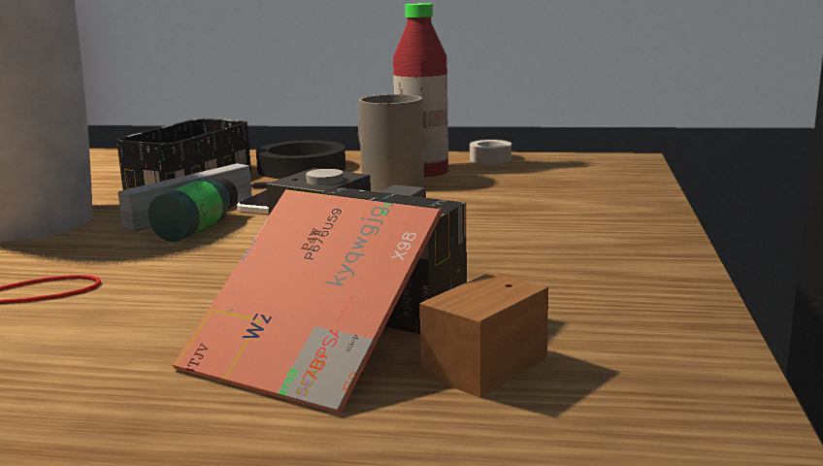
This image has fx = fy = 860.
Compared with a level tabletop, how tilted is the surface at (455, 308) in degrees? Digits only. 1
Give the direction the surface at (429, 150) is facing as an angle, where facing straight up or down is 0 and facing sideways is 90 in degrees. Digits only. 90
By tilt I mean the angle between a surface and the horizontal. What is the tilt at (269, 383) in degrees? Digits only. 34
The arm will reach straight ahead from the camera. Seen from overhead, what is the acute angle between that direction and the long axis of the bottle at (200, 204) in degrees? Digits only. 21
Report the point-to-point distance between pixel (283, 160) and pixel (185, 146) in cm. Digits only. 11.3
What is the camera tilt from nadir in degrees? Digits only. 73
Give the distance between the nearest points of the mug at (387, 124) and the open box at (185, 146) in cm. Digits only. 13.0
